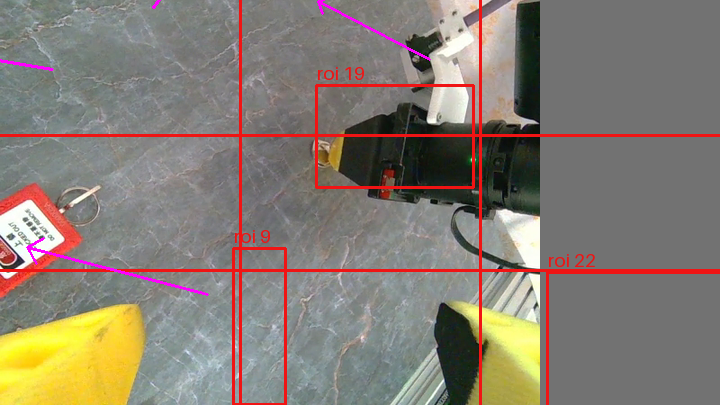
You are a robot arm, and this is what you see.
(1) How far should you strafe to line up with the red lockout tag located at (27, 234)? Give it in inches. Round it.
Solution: left 5 inches
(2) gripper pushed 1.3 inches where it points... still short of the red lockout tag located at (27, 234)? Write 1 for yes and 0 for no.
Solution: 1
